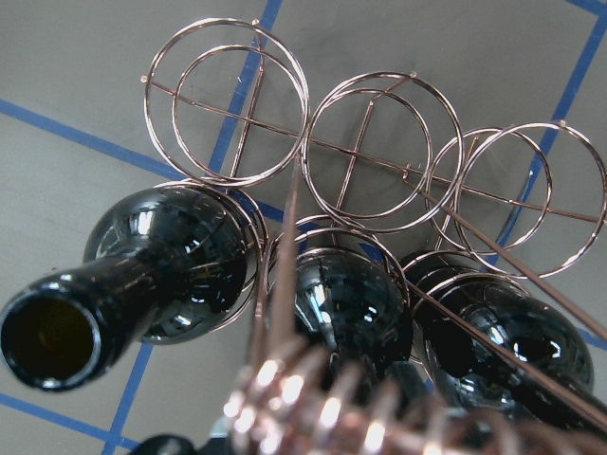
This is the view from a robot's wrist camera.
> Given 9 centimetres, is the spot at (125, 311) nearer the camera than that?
nope
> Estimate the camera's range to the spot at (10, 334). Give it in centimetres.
about 10.1 centimetres
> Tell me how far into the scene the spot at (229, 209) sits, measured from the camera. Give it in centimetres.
about 21.6 centimetres
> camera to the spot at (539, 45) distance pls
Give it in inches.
about 13.2 inches
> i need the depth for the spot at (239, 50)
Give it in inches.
about 13.1 inches
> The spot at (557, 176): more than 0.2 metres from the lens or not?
yep
